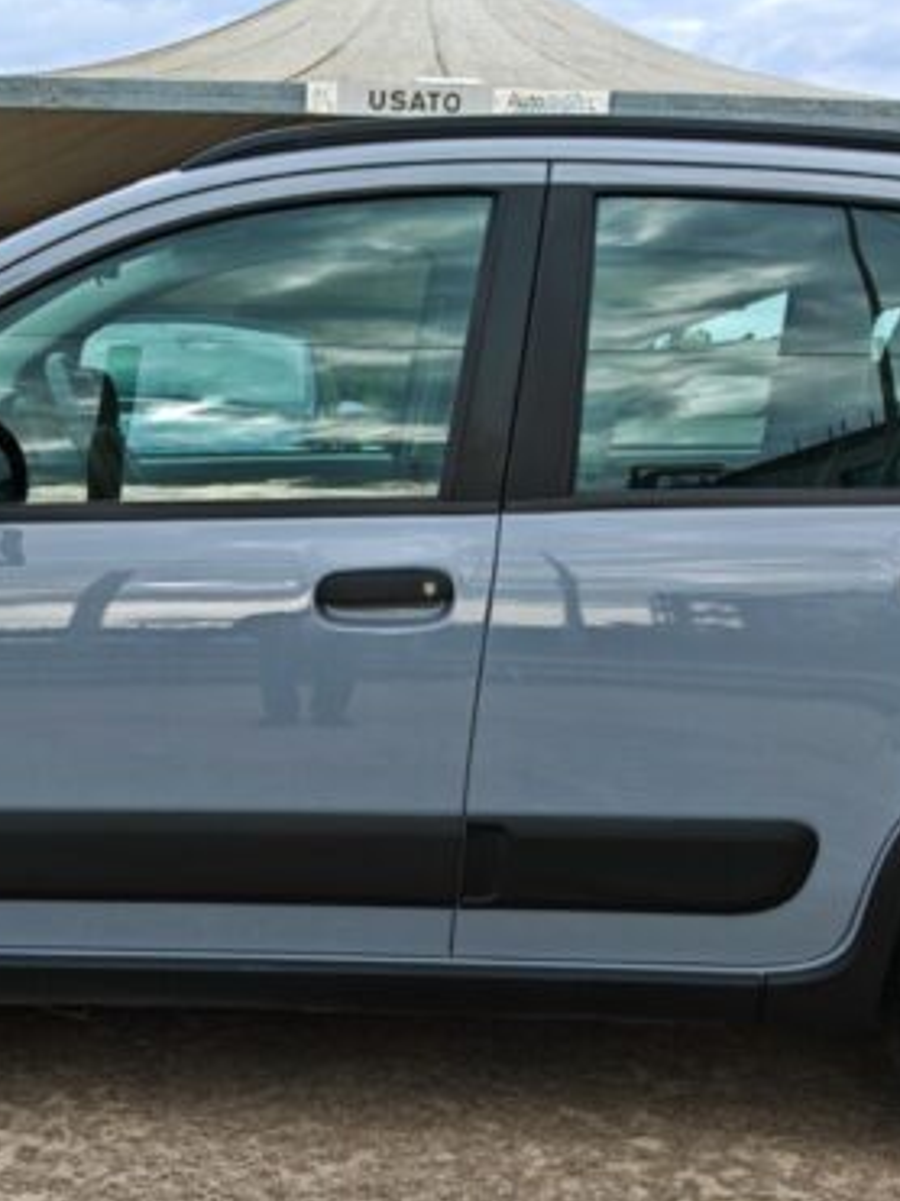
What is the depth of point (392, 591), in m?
2.705
